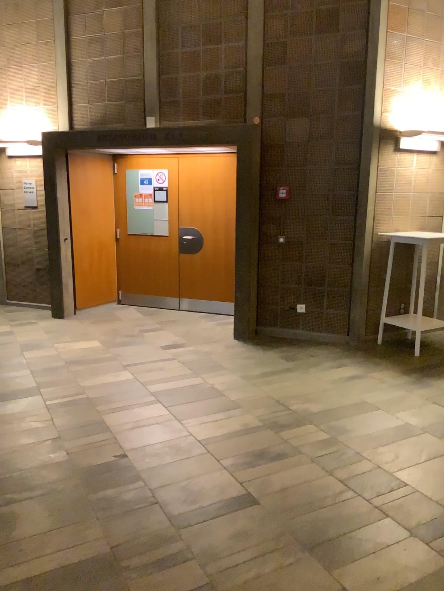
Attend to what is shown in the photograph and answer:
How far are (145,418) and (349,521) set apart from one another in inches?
61.4

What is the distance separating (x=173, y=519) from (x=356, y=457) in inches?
46.9

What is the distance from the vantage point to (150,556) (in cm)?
209

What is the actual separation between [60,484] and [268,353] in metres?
2.67

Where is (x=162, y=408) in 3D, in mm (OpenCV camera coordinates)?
(-427, 865, 3543)

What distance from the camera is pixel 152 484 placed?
2600 millimetres

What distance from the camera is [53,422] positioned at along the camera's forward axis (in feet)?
10.9

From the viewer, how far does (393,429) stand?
3.29 metres

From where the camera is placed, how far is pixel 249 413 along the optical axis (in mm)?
3502

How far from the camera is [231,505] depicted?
2436 mm

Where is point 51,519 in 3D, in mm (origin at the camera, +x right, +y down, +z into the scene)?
(-803, 1089, 2316)

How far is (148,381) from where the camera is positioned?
4078mm

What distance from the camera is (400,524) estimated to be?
2.32 metres

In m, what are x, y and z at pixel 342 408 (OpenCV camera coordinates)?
(0.89, 0.88, 3.60)

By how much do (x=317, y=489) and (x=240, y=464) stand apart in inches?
18.2

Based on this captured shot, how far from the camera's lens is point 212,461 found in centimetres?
284
